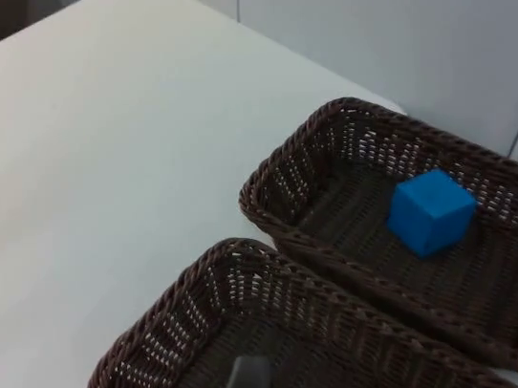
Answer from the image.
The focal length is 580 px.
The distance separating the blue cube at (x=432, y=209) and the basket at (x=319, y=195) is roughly 12.1 cm.
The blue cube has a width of 7.6 cm.
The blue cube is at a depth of 49.2 cm.
